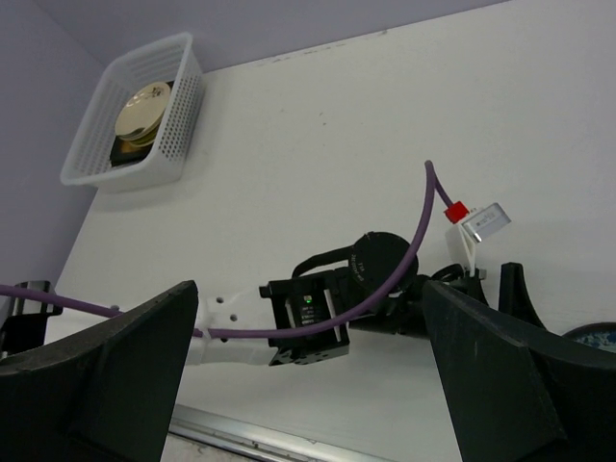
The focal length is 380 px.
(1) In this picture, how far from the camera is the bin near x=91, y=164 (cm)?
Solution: It's 80.9 centimetres away.
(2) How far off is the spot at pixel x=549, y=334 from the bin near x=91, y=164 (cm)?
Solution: My estimate is 91.2 centimetres.
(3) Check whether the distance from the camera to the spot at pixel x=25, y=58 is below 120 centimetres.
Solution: Yes.
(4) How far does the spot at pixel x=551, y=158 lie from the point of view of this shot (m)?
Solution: The depth is 0.482 metres.
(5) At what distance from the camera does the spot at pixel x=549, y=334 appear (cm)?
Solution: About 9.0 centimetres.
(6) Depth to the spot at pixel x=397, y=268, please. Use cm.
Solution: Roughly 29.9 centimetres from the viewpoint.
